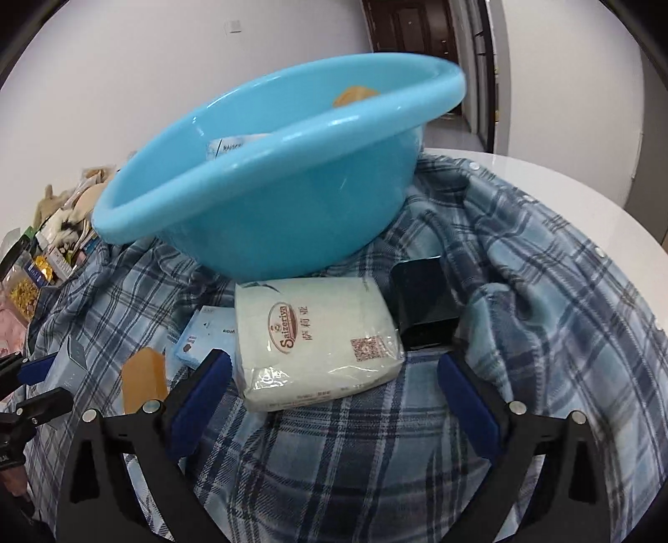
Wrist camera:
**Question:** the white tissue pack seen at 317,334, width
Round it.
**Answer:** 7 cm

